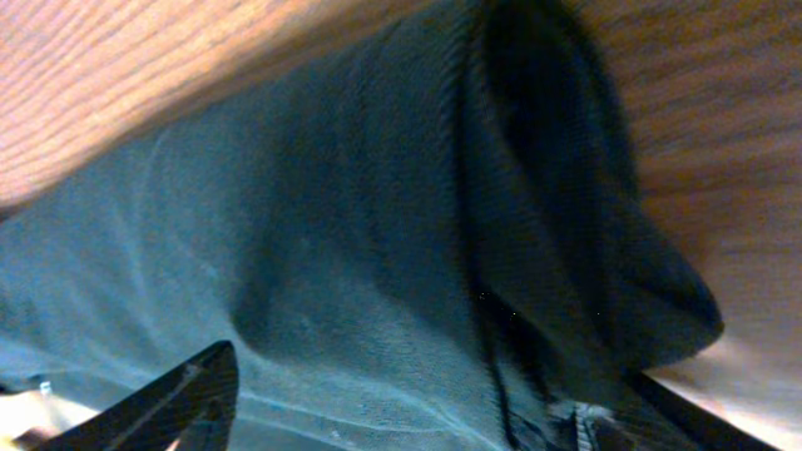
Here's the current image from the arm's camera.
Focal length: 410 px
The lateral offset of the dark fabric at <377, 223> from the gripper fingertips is 0.4 centimeters left.
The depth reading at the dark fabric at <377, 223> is 8.0 centimeters.
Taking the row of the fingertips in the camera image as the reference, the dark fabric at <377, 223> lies above it.
